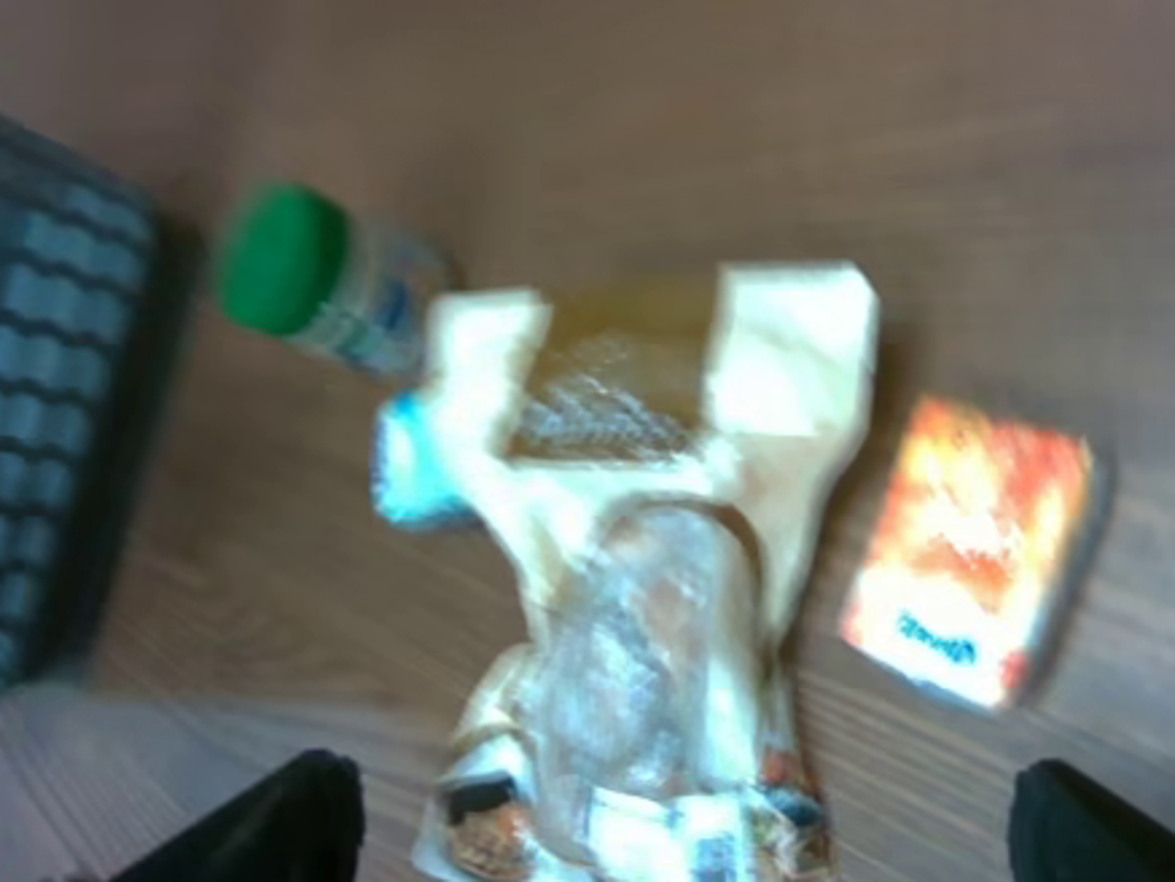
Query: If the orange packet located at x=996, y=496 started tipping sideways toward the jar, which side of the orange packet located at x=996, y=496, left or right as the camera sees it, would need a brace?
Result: left
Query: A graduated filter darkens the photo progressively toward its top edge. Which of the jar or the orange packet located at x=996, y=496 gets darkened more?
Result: the jar
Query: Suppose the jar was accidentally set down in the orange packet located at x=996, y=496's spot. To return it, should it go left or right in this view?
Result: left
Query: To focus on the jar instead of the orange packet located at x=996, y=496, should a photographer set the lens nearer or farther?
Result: farther
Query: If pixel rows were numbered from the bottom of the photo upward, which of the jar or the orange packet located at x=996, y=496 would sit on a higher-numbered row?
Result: the jar
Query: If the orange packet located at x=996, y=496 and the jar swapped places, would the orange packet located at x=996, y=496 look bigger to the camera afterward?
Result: no
